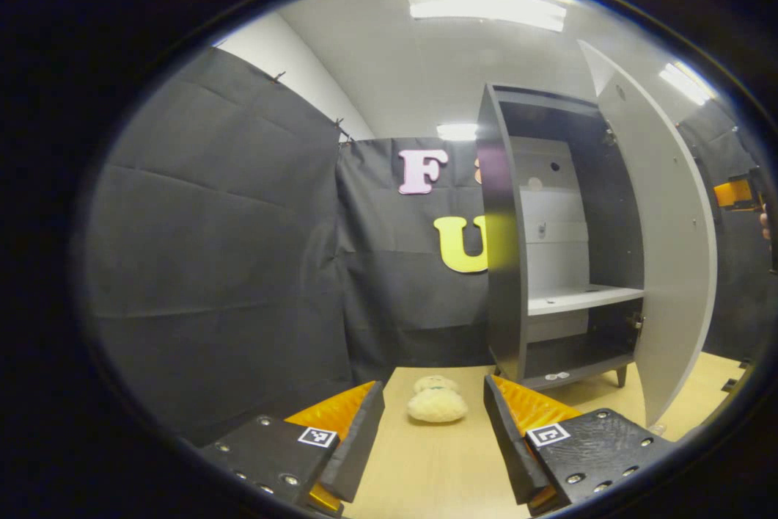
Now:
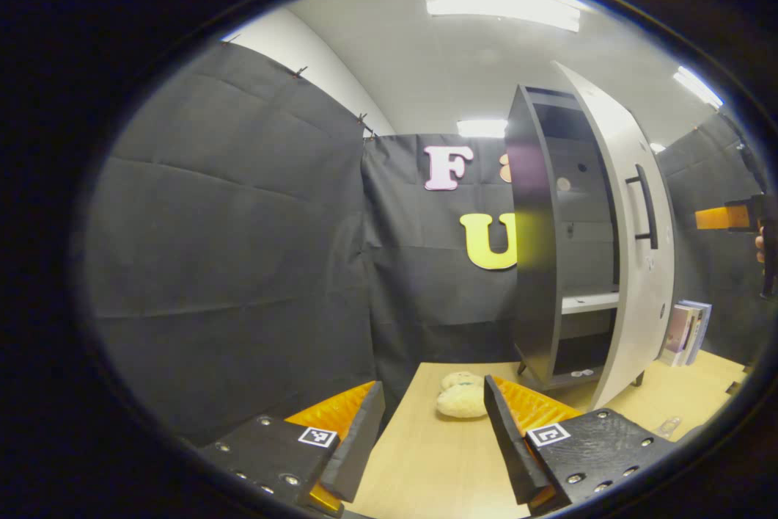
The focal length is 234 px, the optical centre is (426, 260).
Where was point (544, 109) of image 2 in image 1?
[514, 108]
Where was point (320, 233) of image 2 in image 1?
[293, 238]
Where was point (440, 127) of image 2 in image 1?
[416, 131]
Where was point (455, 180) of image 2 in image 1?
[429, 183]
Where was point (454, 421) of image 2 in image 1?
[425, 426]
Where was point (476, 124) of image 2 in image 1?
[455, 128]
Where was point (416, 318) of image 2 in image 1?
[391, 322]
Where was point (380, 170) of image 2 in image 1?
[355, 175]
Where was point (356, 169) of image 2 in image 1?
[330, 174]
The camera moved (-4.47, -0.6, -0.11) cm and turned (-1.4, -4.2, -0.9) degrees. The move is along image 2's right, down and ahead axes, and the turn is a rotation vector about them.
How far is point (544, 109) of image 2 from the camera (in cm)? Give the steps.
Same point in image 1: (514, 108)
Lens distortion: too large to triangulate
Estimated depth ≈ 44.8 cm
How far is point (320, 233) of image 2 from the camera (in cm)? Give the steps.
Same point in image 1: (293, 238)
Lens distortion: too large to triangulate
Estimated depth ≈ 83.9 cm
